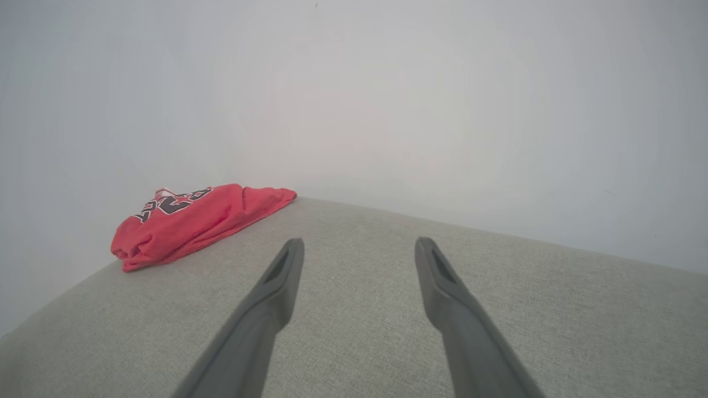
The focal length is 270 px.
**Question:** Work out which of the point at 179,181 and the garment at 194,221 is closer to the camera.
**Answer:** garment at 194,221

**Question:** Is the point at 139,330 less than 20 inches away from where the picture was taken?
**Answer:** yes

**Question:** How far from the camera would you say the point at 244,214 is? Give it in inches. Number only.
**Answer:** 18.6

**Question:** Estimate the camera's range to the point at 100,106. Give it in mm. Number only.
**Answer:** 762

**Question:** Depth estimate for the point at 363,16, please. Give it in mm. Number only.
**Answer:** 479

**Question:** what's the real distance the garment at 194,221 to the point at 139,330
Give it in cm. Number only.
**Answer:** 16.9

